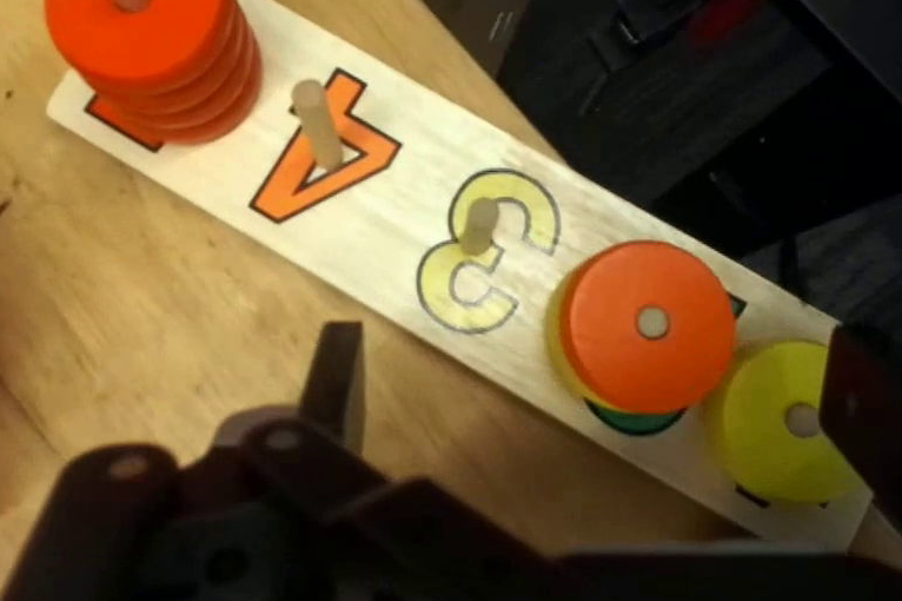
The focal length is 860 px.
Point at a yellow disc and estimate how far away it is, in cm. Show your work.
Position in the image: (771, 418)
Edge pixels: (757, 346), (795, 503)
Apparent size = sqrt((795 - 757)**2 + (503 - 346)**2) = 162 px
Physical size ~ 3.4 cm
Depth = focal length * physical size / apparent size = 860 * 3.4 / 162 = 18.0 cm
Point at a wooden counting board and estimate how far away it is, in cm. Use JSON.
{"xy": [377, 239], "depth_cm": 20.6}
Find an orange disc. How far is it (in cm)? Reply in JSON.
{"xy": [649, 365], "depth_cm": 18.0}
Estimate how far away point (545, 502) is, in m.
0.207
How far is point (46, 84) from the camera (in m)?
0.224
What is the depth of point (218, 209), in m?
0.207
